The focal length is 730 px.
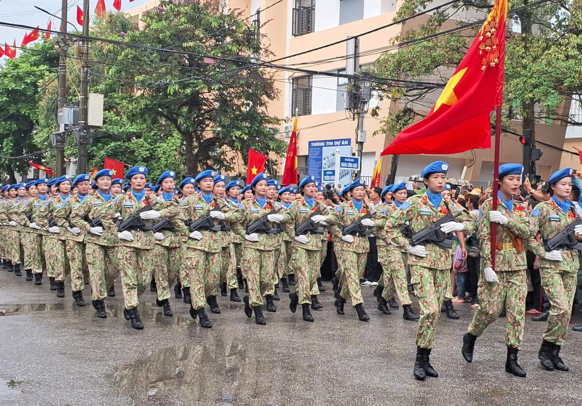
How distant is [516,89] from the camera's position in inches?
664

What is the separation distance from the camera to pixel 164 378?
629cm

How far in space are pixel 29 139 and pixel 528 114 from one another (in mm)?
29638

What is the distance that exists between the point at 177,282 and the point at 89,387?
623cm

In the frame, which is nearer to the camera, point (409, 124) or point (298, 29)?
point (409, 124)

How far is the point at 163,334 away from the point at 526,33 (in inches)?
544

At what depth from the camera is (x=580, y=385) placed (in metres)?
6.27

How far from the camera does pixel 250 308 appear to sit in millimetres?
9562

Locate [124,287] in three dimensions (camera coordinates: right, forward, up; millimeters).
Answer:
(-2097, 9133, -1062)

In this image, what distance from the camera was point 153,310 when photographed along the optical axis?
34.5 ft

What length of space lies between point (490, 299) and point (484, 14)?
63.4 ft

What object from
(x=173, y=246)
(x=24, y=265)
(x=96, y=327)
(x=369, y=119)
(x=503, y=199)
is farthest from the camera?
(x=369, y=119)

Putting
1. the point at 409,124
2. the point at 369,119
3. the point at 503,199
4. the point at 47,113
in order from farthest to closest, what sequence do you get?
the point at 47,113, the point at 369,119, the point at 409,124, the point at 503,199

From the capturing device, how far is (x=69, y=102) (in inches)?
1019

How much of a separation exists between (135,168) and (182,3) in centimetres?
1607

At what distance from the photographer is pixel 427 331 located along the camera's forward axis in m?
6.52

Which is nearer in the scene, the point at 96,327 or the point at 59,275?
the point at 96,327

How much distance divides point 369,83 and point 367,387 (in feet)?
51.4

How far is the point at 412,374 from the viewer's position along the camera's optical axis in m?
6.59

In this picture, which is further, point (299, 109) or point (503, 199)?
point (299, 109)

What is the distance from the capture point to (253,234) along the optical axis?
9477 mm

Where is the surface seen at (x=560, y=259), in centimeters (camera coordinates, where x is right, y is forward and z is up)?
(252, 680, -53)

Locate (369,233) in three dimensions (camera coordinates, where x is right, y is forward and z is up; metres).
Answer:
(1.14, 10.53, -0.44)
